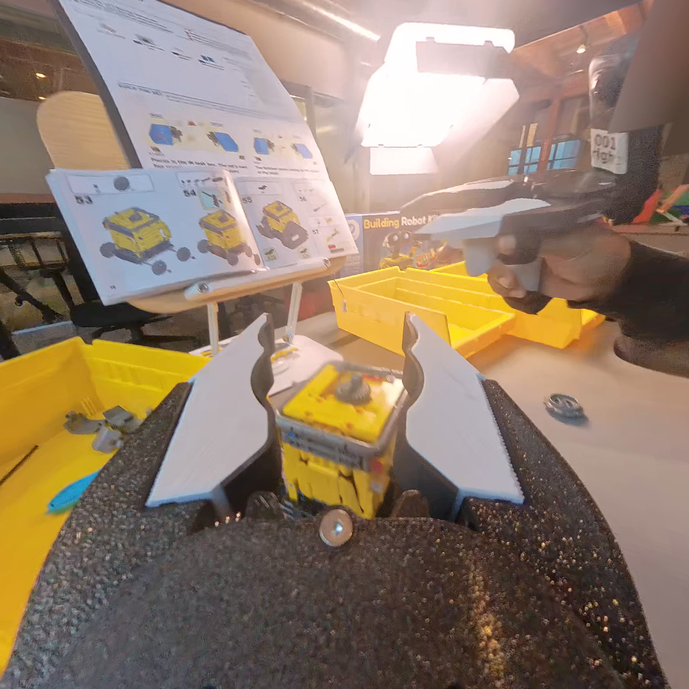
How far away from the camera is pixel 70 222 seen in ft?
0.913

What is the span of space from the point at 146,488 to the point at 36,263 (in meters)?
5.090

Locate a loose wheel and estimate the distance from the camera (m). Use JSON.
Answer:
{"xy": [563, 406], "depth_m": 0.349}

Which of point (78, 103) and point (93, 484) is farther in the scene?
point (78, 103)

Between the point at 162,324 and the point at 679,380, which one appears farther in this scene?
the point at 162,324

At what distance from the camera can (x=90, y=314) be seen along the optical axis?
166.4cm

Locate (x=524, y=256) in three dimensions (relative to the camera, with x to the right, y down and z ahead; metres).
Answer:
(0.151, -0.074, 0.243)

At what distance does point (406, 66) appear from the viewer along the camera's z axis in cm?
46.5

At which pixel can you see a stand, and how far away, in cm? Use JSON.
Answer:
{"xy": [164, 301], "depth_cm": 32.0}

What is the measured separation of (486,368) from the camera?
18.04 inches

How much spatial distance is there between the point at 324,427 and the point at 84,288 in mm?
2351

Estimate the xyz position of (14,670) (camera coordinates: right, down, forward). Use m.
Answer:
(-0.046, 0.046, 0.041)

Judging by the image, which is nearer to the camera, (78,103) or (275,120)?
(78,103)

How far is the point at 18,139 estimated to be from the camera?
2427 mm

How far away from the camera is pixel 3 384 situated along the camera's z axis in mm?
315

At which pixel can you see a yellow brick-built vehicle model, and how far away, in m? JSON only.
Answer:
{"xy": [335, 406], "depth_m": 0.209}

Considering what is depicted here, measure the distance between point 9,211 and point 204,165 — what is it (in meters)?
1.378

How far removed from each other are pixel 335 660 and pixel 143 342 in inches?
89.91

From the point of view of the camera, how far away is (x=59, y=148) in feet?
0.929

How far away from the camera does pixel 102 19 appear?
0.347 m
